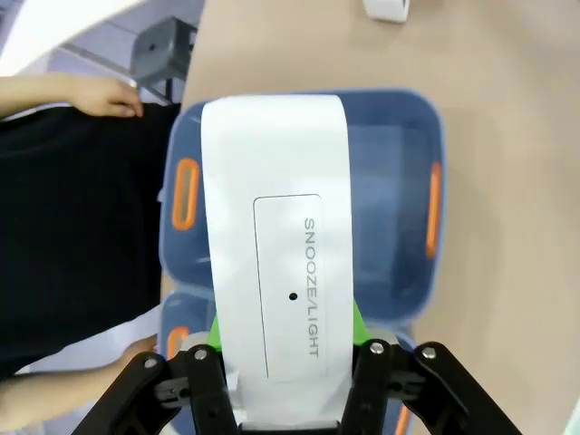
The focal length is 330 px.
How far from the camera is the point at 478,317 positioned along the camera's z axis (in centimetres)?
31.3

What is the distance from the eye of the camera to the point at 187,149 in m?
0.364

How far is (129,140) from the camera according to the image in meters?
0.511

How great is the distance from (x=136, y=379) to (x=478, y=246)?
341 mm

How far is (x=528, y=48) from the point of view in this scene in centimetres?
28.6

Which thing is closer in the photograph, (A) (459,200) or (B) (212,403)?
(B) (212,403)

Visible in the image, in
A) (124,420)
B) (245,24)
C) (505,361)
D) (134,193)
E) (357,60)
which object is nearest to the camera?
(124,420)

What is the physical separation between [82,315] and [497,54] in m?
0.697

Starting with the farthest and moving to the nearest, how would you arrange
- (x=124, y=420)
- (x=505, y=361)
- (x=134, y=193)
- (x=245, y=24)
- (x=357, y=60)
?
(x=134, y=193) > (x=245, y=24) > (x=357, y=60) > (x=505, y=361) > (x=124, y=420)

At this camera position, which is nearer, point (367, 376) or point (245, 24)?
point (367, 376)

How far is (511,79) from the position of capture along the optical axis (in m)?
0.299

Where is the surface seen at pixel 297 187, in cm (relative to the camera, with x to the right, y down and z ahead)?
(0.2, -1.1, 10.0)

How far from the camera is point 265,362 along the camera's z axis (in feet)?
0.352

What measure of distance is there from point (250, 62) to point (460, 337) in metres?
0.446

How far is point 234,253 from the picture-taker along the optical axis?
0.102m

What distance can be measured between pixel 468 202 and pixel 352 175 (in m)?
0.135

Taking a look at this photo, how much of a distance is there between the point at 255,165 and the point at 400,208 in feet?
0.915

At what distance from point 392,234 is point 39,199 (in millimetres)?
466

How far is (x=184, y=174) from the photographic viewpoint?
368 mm

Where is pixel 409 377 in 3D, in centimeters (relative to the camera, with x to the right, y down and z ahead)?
(4.1, 5.3, 9.9)

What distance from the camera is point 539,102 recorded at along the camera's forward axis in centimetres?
28.6

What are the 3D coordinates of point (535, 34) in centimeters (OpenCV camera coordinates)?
(31.1, -23.8, 28.1)
